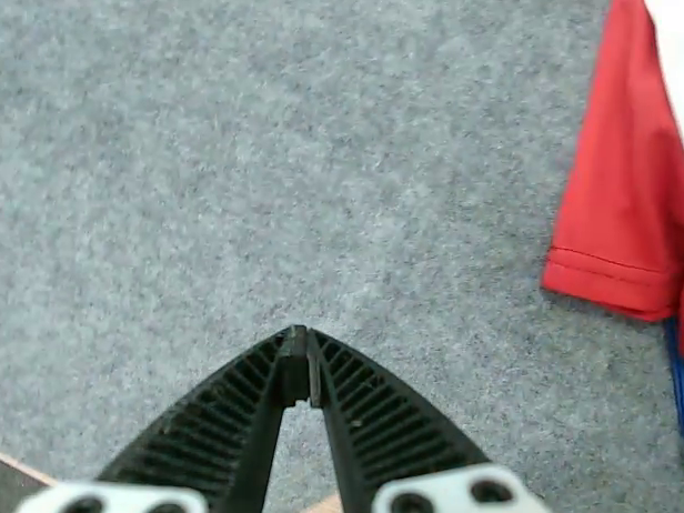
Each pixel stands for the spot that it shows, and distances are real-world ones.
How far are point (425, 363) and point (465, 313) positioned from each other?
0.094 ft

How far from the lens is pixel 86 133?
22.2 centimetres

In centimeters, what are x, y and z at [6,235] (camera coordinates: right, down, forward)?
(-15.6, -1.0, 23.2)

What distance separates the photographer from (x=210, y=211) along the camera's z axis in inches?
8.84

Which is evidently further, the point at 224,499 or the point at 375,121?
the point at 375,121

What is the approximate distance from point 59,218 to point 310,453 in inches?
6.22

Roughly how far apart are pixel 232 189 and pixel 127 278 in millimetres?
64

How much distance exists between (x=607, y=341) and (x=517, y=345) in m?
0.038

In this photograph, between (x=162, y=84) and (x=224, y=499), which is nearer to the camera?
(x=224, y=499)

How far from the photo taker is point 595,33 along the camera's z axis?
0.206 meters

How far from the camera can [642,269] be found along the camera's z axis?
207 millimetres

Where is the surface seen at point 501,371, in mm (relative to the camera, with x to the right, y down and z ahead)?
(71, 51, 227)

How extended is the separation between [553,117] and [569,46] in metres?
0.028

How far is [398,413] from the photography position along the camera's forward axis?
9.4 centimetres

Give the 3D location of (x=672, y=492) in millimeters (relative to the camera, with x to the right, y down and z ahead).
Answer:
(149, 107, 231)

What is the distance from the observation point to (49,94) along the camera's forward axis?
0.724 feet

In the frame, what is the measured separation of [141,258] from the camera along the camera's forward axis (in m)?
0.229

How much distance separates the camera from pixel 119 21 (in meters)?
0.215

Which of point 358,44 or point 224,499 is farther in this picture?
point 358,44

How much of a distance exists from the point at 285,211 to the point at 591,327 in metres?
0.141

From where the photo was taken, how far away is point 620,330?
22.2cm
